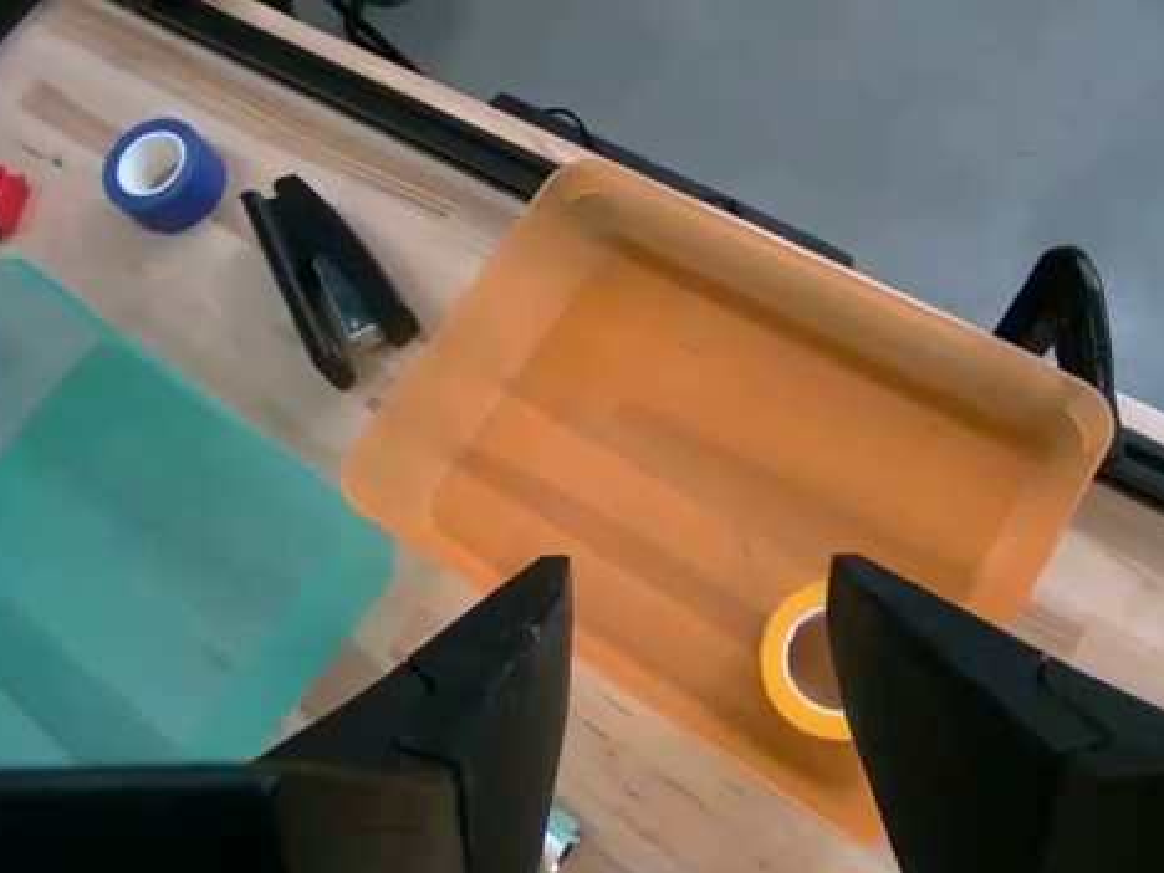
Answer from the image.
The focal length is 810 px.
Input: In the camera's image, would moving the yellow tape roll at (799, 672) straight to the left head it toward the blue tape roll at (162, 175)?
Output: Yes.
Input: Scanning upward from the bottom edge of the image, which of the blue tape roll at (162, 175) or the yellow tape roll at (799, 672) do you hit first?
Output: The yellow tape roll.
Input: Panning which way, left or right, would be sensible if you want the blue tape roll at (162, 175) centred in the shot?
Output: Left.
